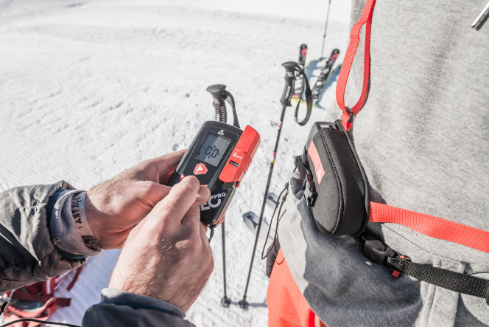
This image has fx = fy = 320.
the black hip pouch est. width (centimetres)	7.7
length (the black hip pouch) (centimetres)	13.9
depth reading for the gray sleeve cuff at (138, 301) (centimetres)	33.0
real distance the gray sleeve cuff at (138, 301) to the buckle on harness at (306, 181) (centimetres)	25.2
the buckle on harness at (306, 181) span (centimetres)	7.0
